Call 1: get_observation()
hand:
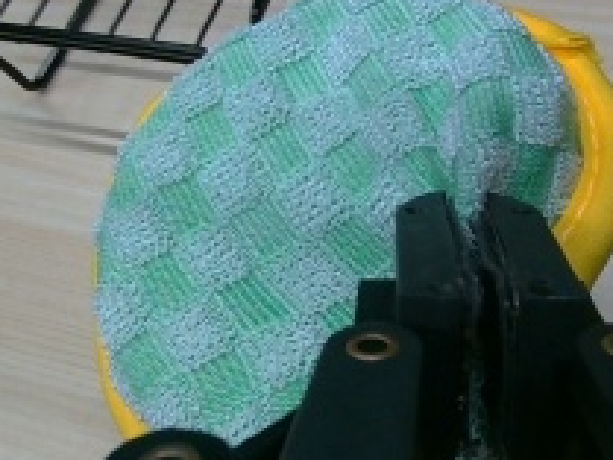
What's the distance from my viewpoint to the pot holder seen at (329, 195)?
about 11.5 cm

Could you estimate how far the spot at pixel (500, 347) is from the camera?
about 7.9 cm

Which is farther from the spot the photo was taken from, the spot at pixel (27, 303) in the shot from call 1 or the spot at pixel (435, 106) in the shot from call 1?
the spot at pixel (27, 303) in the shot from call 1

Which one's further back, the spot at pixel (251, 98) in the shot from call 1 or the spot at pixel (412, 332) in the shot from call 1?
the spot at pixel (251, 98) in the shot from call 1

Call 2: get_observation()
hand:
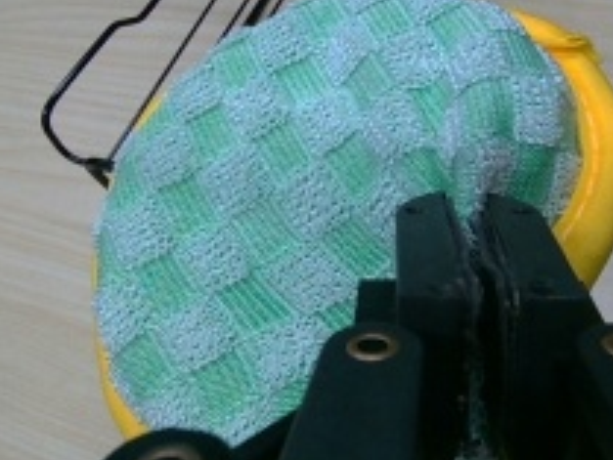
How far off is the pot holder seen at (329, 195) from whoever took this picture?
about 11.7 cm

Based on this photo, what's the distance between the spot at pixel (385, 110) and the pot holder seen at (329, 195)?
about 2.1 cm

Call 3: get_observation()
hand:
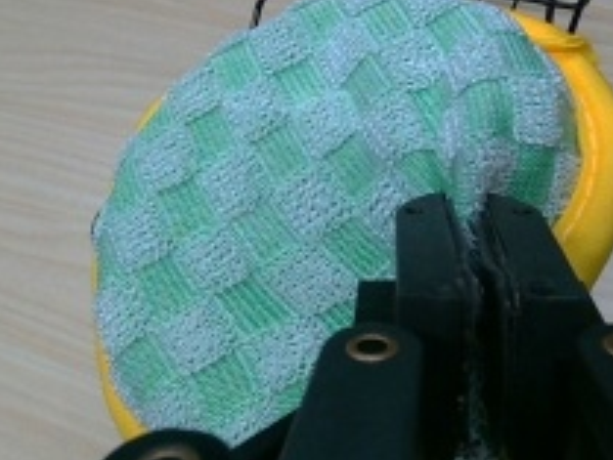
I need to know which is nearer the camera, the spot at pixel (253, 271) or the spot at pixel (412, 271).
the spot at pixel (412, 271)

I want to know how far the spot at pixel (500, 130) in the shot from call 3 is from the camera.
about 11.3 cm

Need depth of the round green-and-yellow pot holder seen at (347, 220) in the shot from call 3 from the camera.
about 11.3 cm

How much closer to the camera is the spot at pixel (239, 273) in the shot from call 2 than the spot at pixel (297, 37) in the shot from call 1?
2.2 cm

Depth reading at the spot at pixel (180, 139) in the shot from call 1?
about 13.4 cm

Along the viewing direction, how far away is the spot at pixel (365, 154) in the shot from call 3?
about 11.7 cm

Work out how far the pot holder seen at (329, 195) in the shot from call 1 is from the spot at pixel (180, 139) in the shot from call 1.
about 3.7 cm

